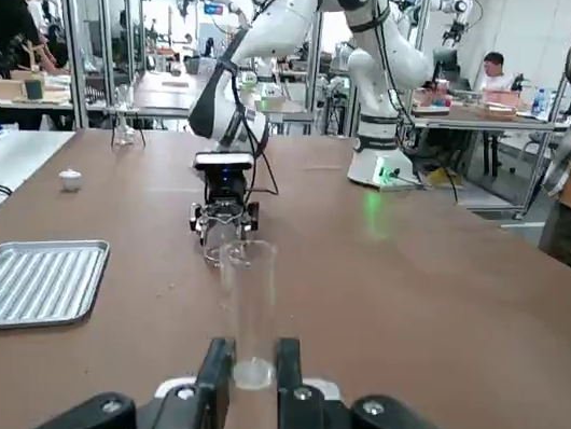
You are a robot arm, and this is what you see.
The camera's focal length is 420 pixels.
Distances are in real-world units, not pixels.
The distance of the point at x=568, y=427 from the point at x=39, y=420 is about 60 cm.
The segment joining the point at x=134, y=336 and the point at x=92, y=279 has a length of 17 cm.
Seen from the camera, of the point at x=39, y=420 and the point at x=363, y=208 the further one is the point at x=363, y=208.
The point at x=363, y=208 and the point at x=165, y=206 are 50 cm apart.
The range offset of the point at x=165, y=206 beyond the point at x=568, y=427 is 53 cm.
In this image, the depth of the point at x=307, y=259 is roughly 82 cm.
